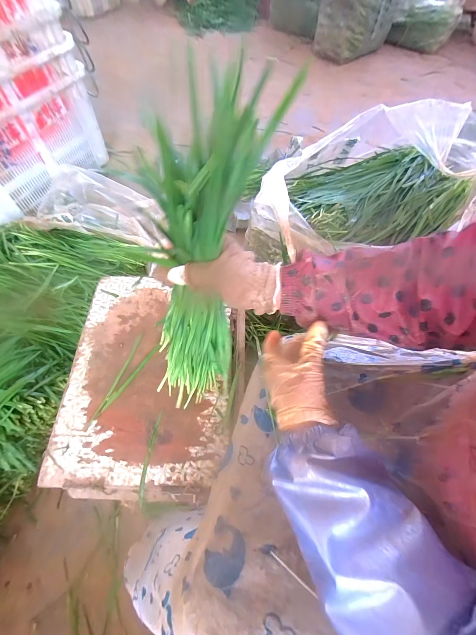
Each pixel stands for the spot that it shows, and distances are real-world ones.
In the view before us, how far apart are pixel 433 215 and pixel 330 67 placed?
182.6cm

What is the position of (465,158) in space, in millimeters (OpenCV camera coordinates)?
(560, -392, 667)

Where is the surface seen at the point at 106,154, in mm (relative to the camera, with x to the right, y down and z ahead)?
(-551, -685, 1137)

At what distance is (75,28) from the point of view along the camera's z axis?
2.749 ft

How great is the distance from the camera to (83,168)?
3.408 ft

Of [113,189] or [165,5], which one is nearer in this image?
[113,189]

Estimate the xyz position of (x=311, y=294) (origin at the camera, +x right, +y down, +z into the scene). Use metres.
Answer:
(0.081, -0.025, 0.300)

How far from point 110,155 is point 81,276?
68.9 cm

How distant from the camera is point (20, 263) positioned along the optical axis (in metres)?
0.764

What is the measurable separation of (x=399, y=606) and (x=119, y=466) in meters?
0.414

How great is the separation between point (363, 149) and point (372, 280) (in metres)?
0.689

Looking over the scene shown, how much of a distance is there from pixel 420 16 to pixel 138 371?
2.614 m

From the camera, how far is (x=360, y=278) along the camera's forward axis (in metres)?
0.296

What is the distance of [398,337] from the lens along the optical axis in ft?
0.986

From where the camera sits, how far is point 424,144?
63.6 cm

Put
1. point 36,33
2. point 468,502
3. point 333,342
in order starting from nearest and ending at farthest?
point 468,502
point 333,342
point 36,33

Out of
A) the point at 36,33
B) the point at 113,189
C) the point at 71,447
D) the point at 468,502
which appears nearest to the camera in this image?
the point at 468,502

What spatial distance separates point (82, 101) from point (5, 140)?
0.301 metres

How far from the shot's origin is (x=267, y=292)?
1.030 ft

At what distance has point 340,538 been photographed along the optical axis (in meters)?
0.207

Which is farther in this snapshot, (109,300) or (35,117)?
(35,117)

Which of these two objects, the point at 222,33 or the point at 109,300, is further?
the point at 222,33

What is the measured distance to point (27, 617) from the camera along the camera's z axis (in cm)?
53.7
